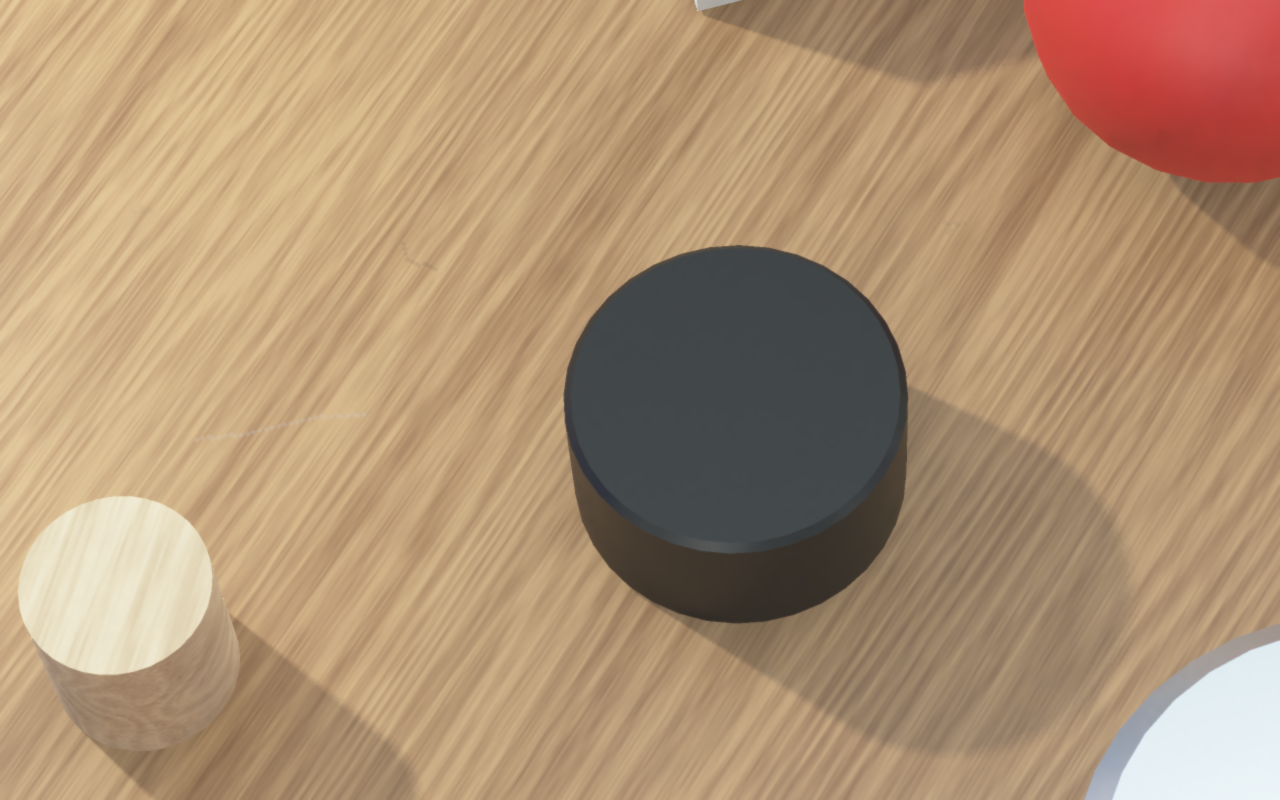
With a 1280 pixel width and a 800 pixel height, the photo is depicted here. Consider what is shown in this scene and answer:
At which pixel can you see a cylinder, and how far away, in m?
(130, 623), 0.596 m

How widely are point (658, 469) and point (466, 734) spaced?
0.051m

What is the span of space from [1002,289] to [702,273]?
56mm

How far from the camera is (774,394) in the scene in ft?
1.999

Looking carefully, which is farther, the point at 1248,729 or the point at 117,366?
the point at 117,366

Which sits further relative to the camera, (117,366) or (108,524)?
(117,366)

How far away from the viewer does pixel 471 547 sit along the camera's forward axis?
2.072 ft

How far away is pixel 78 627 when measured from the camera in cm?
59.6

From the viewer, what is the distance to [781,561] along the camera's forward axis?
1.981ft

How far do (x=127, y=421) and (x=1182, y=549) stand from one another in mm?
166

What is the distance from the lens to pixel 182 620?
59.5cm

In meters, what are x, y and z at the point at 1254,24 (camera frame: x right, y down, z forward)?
(0.091, -0.056, 0.606)

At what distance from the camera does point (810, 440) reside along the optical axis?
0.606m

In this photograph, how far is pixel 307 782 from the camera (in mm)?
615

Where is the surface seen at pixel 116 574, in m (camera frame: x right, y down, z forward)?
(-0.077, 0.026, 0.599)

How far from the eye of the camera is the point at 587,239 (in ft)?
2.149
